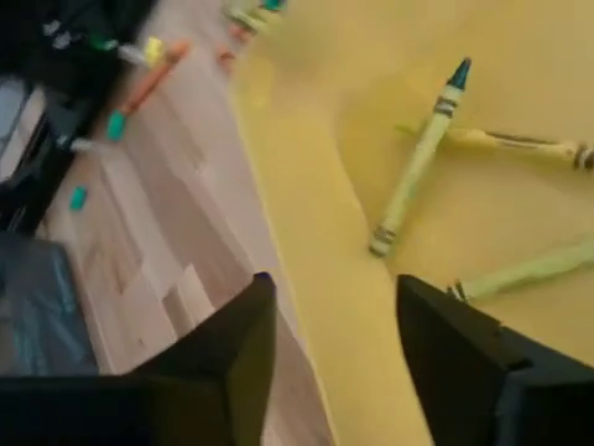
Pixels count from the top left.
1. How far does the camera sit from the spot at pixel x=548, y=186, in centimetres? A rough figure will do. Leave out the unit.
15
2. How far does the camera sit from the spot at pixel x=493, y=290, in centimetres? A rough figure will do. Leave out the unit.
16
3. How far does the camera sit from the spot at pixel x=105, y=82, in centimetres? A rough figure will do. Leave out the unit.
38
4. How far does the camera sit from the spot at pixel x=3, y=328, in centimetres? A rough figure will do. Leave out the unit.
45
